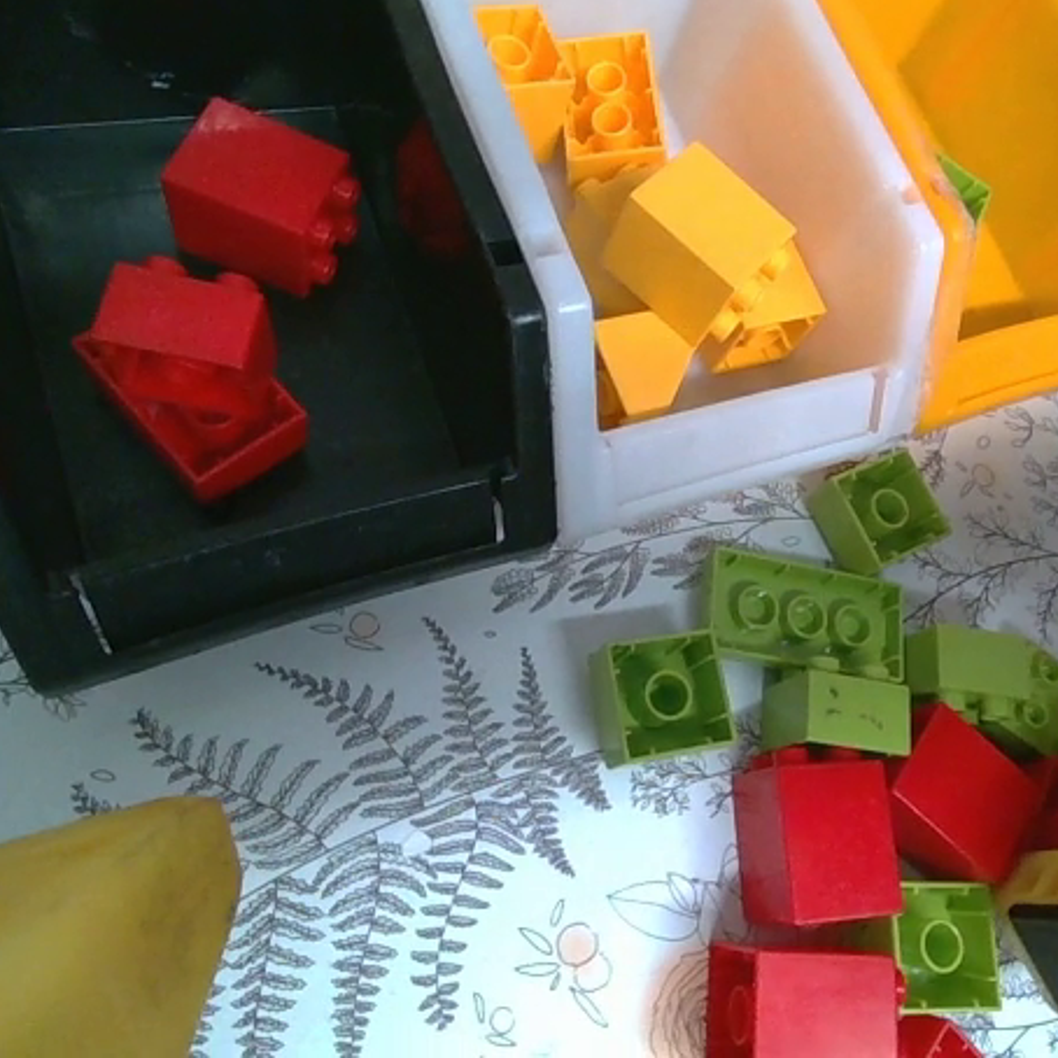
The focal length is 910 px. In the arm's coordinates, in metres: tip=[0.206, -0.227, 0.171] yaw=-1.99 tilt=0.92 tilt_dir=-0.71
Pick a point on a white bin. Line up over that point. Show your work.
White bin: at (730, 441)
Spot straight below the gripper: (467, 874)
Error right in the picture ≈ 0.057 m
Error up in the picture ≈ 0.112 m
Picture right, in the arm's axes = (cos(yaw), sin(yaw)) = (cos(-1.99), sin(-1.99)) = (-0.407, -0.913)
Picture up, in the arm's axes = (-sin(yaw), cos(yaw)) = (0.913, -0.407)
Move = error right × picture right + error up × picture up = 0.057 × (-0.407, -0.913) + 0.112 × (0.913, -0.407) = (0.079, -0.098) m
New position = tip + move = (0.206, -0.227) + (0.079, -0.098) = (0.285, -0.325) m
Length of the move = √(0.079² + (-0.098)²) = 0.126 m
Already lined up (within 0.02 m)? 0.126 ≥ 0.02, so no
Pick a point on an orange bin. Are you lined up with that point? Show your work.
Orange bin: at (1056, 336)
Spot straight below the gripper: (467, 874)
Error right in the picture ≈ 0.179 m
Error up in the picture ≈ 0.169 m
Picture right, in the arm's axes = (cos(yaw), sin(yaw)) = (cos(-1.99), sin(-1.99)) = (-0.407, -0.913)
Picture up, in the arm's axes = (-sin(yaw), cos(yaw)) = (0.913, -0.407)
Move = error right × picture right + error up × picture up = 0.179 × (-0.407, -0.913) + 0.169 × (0.913, -0.407) = (0.081, -0.232) m
New position = tip + move = (0.206, -0.227) + (0.081, -0.232) = (0.287, -0.459) m
Length of the move = √(0.081² + (-0.232)²) = 0.246 m
Lined up (within 0.02 m)? 0.246 ≥ 0.02, so no
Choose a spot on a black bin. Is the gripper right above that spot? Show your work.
Black bin: at (287, 569)
Spot straight below the gripper: (467, 874)
Error right in the picture ≈ -0.051 m
Error up in the picture ≈ 0.064 m
Picture right, in the arm's axes = (cos(yaw), sin(yaw)) = (cos(-1.99), sin(-1.99)) = (-0.407, -0.913)
Picture up, in the arm's axes = (-sin(yaw), cos(yaw)) = (0.913, -0.407)
Move = error right × picture right + error up × picture up = -0.051 × (-0.407, -0.913) + 0.064 × (0.913, -0.407) = (0.079, 0.021) m
New position = tip + move = (0.206, -0.227) + (0.079, 0.021) = (0.285, -0.206) m
Length of the move = √(0.079² + 0.021²) = 0.082 m
Lined up (within 0.02 m)? 0.082 ≥ 0.02, so no
